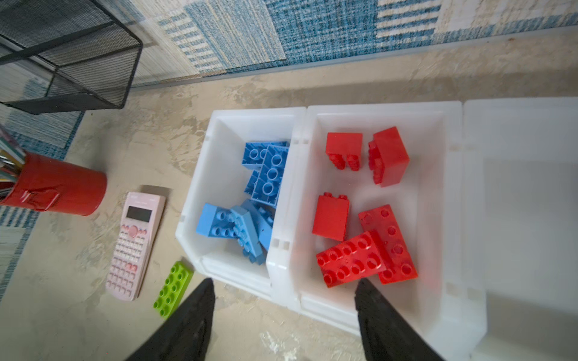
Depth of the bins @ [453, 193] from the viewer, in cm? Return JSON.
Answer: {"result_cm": 13.7}
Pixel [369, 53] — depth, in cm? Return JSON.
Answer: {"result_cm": 30.1}
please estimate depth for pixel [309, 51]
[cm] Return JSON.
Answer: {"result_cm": 32.7}
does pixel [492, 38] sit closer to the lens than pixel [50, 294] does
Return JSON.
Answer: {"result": true}
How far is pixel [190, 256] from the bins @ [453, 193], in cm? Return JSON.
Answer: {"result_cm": 25.0}
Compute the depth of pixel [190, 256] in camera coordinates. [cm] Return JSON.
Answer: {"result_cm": 23.0}
